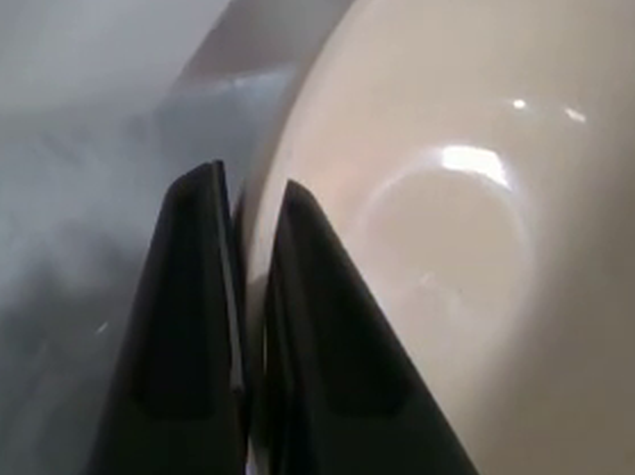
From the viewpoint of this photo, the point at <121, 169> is 31 in away.
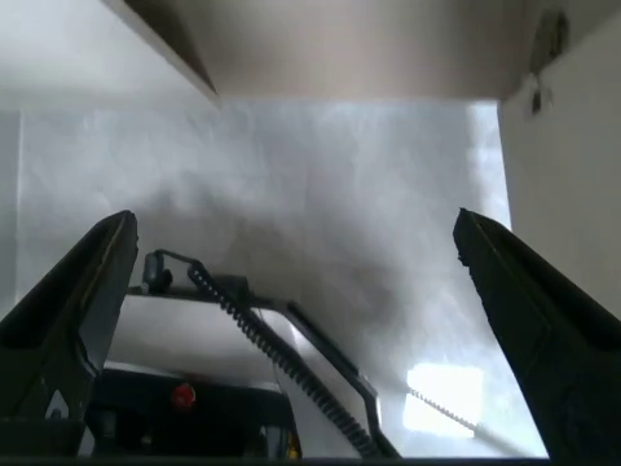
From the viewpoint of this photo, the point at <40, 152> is 30 in away.
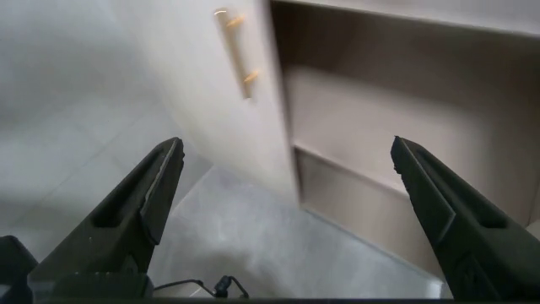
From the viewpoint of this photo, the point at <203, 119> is 28 in away.
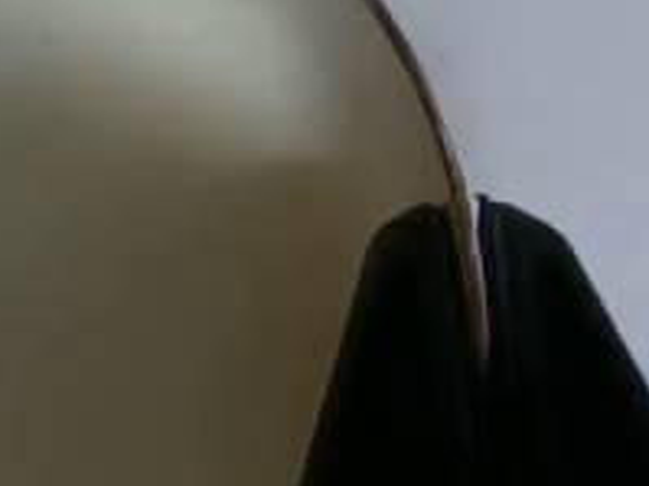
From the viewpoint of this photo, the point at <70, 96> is 7 in away.
